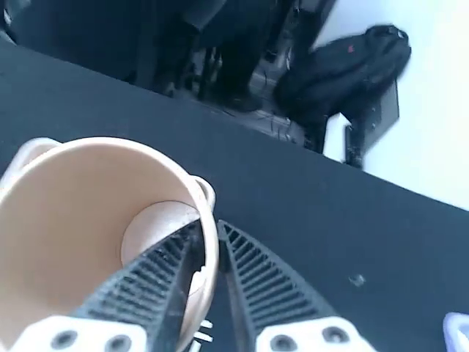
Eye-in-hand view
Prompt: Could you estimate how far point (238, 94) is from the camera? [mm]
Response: Approx. 1385 mm

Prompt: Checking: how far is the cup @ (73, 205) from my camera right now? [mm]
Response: Approx. 158 mm

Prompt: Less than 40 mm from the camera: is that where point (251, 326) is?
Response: No

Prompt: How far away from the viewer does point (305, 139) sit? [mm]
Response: Approx. 1402 mm

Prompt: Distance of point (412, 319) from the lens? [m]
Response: Approx. 0.400 m

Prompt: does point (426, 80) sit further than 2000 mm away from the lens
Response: No

